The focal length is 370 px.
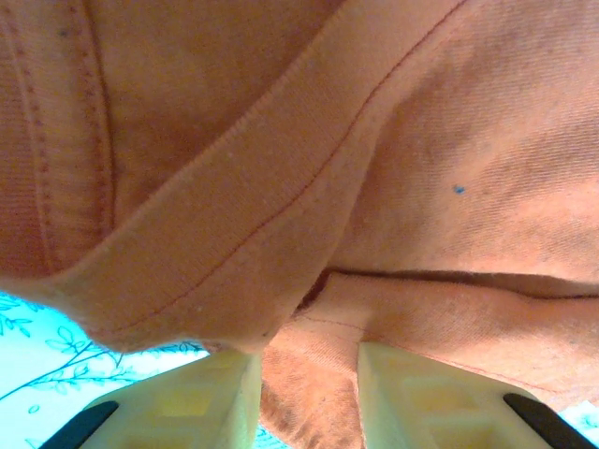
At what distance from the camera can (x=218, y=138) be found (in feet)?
0.209

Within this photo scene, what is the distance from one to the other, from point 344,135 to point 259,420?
8.8cm

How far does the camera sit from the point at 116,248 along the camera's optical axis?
0.058 m

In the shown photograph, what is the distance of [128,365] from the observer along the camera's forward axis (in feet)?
0.307

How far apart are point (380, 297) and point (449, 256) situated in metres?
0.018

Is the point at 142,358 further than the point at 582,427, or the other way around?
the point at 582,427

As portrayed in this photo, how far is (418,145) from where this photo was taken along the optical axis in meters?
0.070

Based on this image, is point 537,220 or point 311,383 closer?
point 537,220

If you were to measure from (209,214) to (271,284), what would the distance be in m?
0.018

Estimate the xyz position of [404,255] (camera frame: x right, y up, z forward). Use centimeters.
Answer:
(2.2, -0.7, 7.8)

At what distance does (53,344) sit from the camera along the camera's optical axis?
85mm

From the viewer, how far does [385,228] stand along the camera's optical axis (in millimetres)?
74

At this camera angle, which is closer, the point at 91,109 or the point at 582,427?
the point at 91,109

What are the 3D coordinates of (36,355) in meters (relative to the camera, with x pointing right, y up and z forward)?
(-0.064, -0.031, 0.086)

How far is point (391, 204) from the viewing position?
0.073 metres

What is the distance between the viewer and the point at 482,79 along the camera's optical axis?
65mm

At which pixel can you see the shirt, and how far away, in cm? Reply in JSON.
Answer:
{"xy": [374, 140], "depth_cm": 6.9}

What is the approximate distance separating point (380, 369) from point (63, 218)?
66 millimetres
